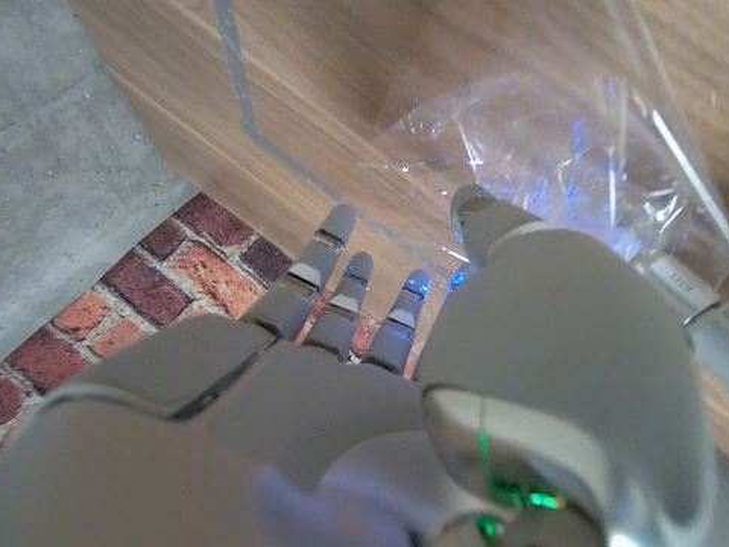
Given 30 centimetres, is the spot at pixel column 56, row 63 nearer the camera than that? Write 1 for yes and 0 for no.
0
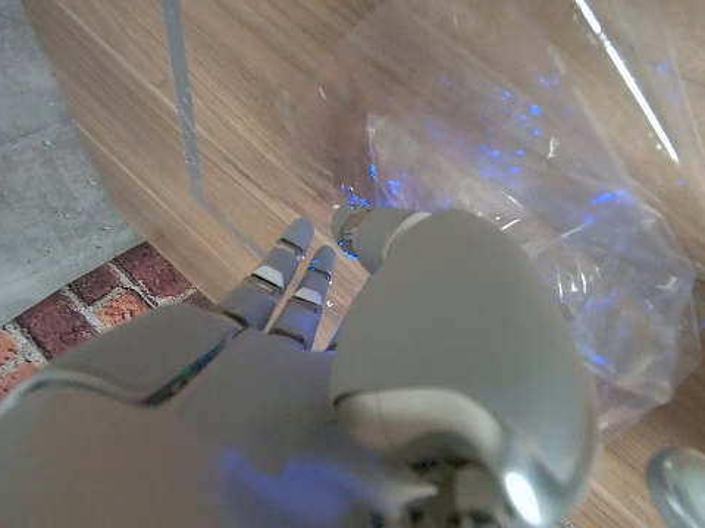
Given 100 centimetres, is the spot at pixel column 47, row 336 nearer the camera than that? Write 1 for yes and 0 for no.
1
